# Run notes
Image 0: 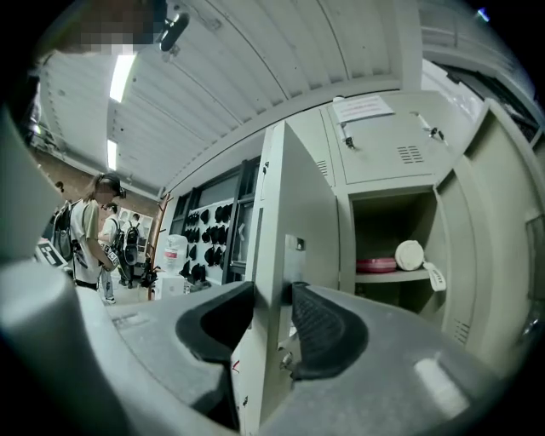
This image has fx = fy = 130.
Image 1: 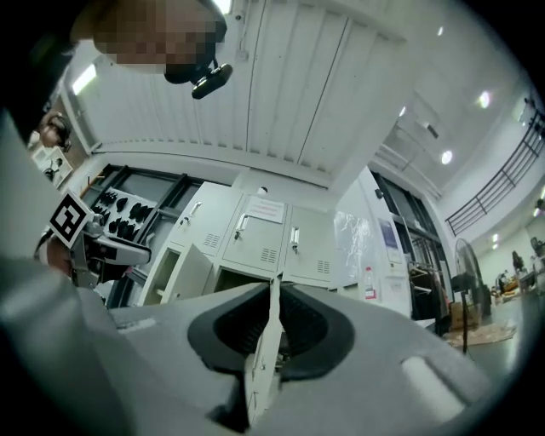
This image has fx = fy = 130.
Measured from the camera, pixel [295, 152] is 1.6 m away.
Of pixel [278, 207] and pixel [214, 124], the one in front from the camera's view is pixel [278, 207].
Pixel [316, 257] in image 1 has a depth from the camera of 0.6 m.
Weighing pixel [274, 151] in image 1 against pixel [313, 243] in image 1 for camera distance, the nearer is pixel [313, 243] in image 1.
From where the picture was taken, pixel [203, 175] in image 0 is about 2.3 m away.
